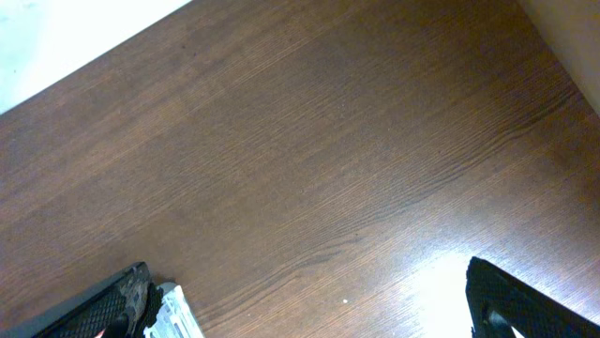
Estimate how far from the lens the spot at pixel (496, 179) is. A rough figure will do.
16 inches
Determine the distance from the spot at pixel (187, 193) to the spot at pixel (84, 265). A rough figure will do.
7 inches
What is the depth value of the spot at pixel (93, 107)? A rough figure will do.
17 inches
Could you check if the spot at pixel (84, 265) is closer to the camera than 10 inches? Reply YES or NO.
NO
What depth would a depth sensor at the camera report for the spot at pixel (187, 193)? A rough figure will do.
17 inches
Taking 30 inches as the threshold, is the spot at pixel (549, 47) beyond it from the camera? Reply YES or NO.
NO
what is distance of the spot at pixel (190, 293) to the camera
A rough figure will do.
16 inches
